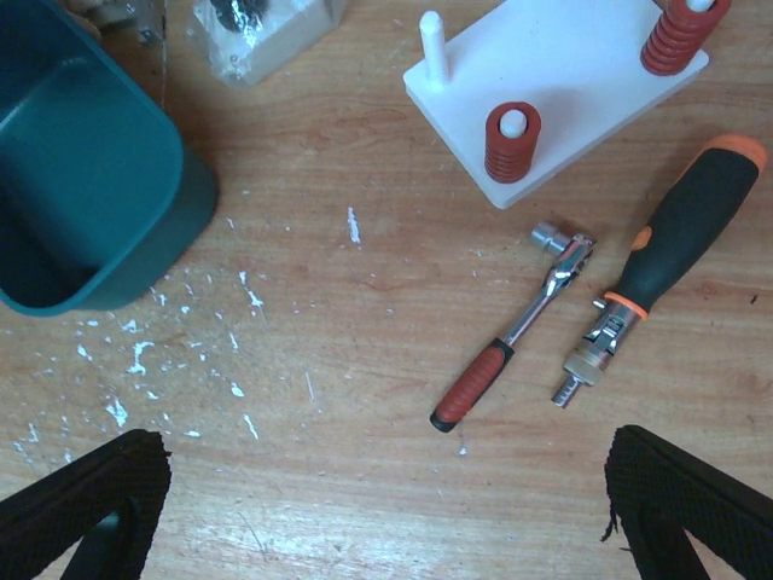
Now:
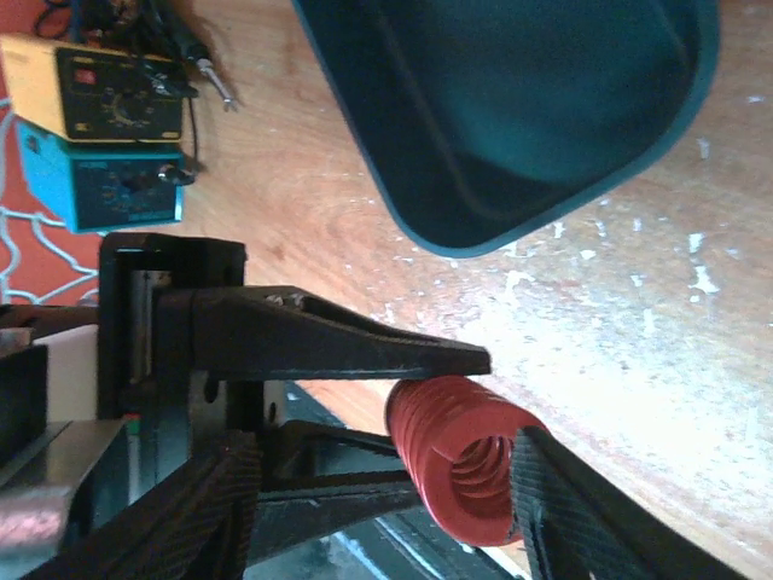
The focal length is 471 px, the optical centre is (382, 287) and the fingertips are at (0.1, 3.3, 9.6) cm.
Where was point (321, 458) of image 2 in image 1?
out of view
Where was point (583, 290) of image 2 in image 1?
[189, 336]
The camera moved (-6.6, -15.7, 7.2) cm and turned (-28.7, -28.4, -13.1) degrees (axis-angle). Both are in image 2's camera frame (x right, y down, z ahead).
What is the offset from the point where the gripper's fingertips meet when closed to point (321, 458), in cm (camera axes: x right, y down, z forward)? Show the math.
Match in image 1: out of view, so can't triangulate
Depth: about 16.2 cm
Right of the camera = (x - centre x) * depth / focal length = (321 - 382) * 16.2 / 471 = -2.1 cm
Down from the camera = (y - centre y) * depth / focal length = (458 - 287) * 16.2 / 471 = 5.9 cm
Offset = (right, down, depth) - fingertips = (-2.1, 5.9, 16.2) - (0.1, 3.3, 9.6) = (-2.2, 2.6, 6.6) cm
Between the fingers? no
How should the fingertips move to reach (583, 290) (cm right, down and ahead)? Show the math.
Match in image 1: (189, 336)
Lens distortion: small
Corrected for the turn = (189, 336) rotated by (28.7, 28.4, 13.1) degrees = (452, 72)
Disparity in y = 72 - 290 = -218 px
Pixels from centre = 72 - 287 = -215 px
Depth = (focal length * move down - pixels from centre * move ahead) / disparity = (471 * (-15.7) - (-215) * 7.2) / (-218) = (-7394.7 - (-1548)) / (-218) = -5846.7 / (-218) = 26.8 cm
Right of the camera = (x - centre x) * depth / focal length = (583 - 382) * 26.8 / 471 = 11.4 cm
Down from the camera = (y - centre y) * depth / focal length = (290 - 287) * 26.8 / 471 = 0.2 cm
Offset = (right, down, depth) - fingertips = (11.4, 0.2, 26.8) - (0.1, 3.3, 9.6) = (11.3, -3.1, 17.2) cm
Between the fingers? no
